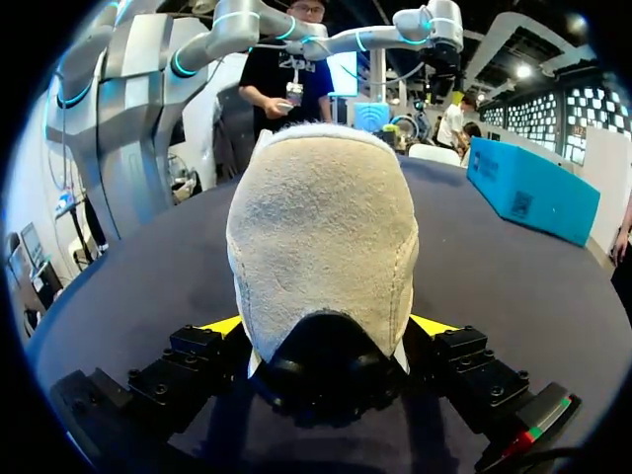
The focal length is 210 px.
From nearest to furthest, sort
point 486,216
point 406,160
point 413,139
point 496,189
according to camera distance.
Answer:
point 486,216 < point 496,189 < point 406,160 < point 413,139

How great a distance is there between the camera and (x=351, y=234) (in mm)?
52

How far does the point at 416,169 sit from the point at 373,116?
2748 millimetres

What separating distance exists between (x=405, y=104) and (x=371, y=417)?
5.490 m

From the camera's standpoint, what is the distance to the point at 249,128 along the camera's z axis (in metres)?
2.364

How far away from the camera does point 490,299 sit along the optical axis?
0.143m

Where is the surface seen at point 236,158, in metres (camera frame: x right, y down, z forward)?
(-1.359, -1.229, 2.636)

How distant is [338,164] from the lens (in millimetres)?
49

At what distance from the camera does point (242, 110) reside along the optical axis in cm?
224.7

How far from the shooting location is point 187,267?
0.189 meters

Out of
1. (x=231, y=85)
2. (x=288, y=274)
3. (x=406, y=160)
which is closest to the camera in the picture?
(x=288, y=274)

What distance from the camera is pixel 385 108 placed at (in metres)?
2.618

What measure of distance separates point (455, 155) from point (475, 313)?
5.323 feet

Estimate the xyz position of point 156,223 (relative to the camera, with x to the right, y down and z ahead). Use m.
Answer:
(-0.328, -0.036, 0.291)

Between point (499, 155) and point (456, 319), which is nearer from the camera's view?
point (456, 319)

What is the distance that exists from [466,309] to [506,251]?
0.146 meters

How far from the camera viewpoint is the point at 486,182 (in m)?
0.377

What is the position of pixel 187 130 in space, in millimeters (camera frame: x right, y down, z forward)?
(-1956, -1536, 2044)

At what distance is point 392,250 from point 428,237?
21.0cm

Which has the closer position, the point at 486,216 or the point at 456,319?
the point at 456,319

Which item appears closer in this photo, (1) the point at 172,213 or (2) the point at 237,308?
(2) the point at 237,308

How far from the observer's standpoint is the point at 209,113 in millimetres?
2255

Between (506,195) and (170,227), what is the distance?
597mm
